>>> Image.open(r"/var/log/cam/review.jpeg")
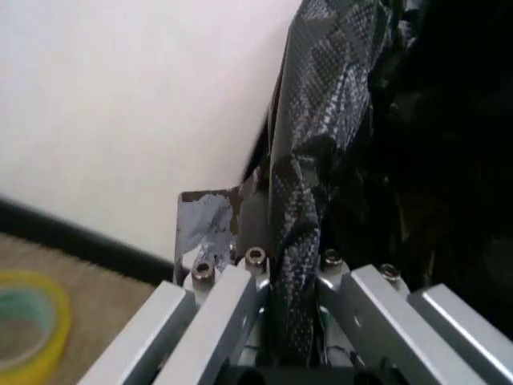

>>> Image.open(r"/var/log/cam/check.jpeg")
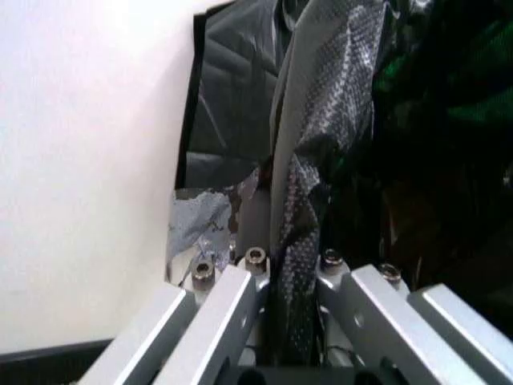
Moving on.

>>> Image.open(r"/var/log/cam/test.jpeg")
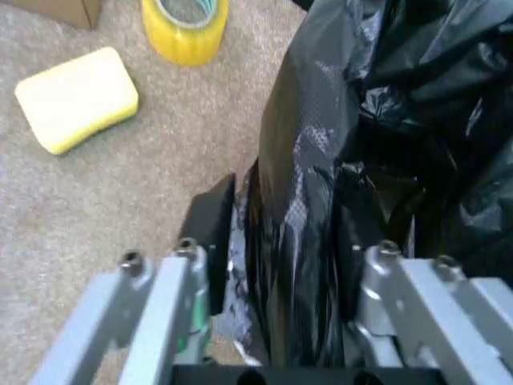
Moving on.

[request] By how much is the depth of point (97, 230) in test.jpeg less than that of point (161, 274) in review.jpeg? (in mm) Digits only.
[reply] 180
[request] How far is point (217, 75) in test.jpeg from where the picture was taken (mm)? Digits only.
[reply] 399
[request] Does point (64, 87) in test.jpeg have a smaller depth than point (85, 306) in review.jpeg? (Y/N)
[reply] Y.
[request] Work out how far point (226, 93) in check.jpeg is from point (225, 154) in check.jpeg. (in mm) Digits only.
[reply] 72
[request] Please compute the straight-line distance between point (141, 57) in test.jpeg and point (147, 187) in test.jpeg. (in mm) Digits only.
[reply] 141
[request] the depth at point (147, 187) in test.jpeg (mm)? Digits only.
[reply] 332
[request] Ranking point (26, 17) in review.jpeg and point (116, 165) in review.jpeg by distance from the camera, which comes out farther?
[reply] point (116, 165) in review.jpeg
